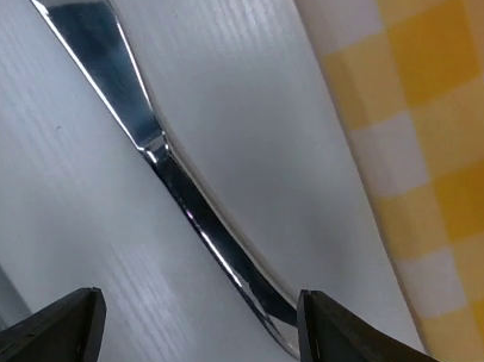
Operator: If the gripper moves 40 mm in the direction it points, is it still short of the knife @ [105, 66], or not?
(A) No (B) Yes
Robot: B
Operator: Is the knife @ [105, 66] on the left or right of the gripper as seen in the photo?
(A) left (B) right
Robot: A
